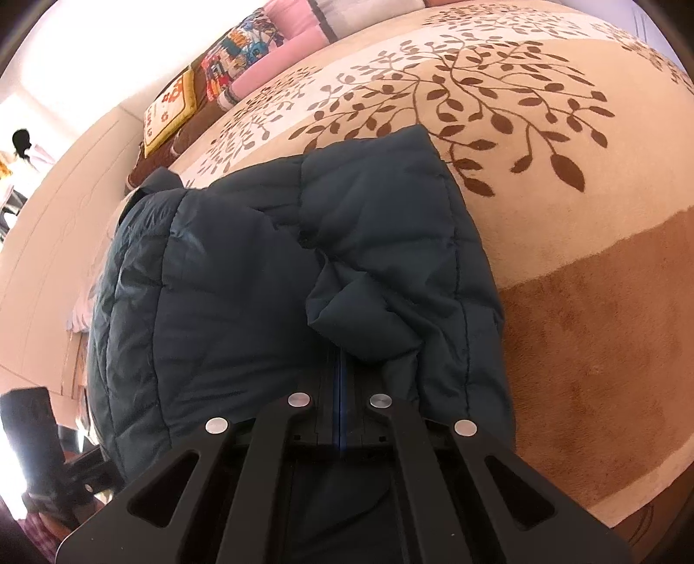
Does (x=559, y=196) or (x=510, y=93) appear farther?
(x=510, y=93)

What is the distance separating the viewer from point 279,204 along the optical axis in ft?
0.47

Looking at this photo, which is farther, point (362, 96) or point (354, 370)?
point (362, 96)

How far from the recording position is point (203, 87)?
84.0 centimetres

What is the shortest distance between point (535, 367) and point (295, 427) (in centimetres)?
9.8

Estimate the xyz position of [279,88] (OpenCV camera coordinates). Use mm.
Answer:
(-160, -480, 517)

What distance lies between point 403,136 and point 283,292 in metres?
0.10

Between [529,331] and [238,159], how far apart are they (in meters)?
0.44

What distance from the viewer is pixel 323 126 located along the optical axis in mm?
281

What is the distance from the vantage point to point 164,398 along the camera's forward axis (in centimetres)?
9.9

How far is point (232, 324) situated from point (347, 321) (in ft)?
0.18

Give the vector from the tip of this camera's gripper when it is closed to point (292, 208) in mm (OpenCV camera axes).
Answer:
(-30, -79, 15)

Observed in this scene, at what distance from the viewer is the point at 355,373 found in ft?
0.31

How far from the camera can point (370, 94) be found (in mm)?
267

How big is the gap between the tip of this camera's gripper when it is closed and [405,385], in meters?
0.04

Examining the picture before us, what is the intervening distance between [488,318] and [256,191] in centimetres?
14.2

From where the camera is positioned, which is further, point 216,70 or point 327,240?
point 216,70

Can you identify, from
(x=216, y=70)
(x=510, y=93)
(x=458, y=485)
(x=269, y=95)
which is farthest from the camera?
(x=216, y=70)

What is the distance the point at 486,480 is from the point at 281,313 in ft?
0.34

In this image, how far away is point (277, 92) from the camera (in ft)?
1.64

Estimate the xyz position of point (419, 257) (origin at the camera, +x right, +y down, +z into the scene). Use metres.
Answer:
(0.031, -0.011, 0.106)

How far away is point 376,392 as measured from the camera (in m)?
0.09

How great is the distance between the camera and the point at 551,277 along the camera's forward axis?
9.9cm

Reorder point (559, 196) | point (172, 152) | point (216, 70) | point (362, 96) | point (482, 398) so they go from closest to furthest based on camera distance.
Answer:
point (482, 398)
point (559, 196)
point (362, 96)
point (216, 70)
point (172, 152)

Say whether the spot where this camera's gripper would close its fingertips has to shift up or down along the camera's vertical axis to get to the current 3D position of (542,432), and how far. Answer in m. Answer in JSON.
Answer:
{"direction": "down", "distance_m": 0.025}

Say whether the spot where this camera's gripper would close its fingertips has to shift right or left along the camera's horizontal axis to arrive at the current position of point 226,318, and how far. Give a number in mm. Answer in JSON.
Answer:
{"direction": "left", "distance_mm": 55}

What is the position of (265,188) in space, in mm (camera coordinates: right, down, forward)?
(-47, -58, 150)
